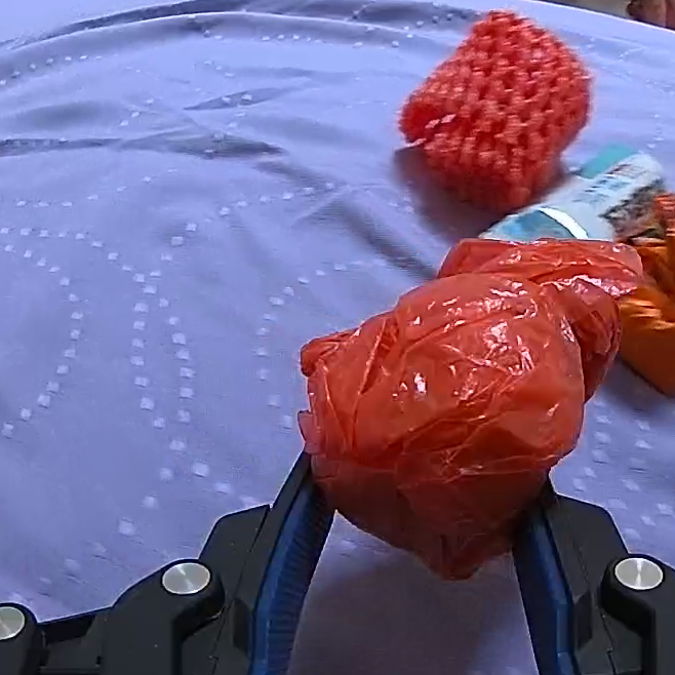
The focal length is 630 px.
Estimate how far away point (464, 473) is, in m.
0.086
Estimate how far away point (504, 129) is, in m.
0.210
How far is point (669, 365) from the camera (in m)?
0.172
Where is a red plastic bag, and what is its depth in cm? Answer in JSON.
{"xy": [438, 421], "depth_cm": 8.7}
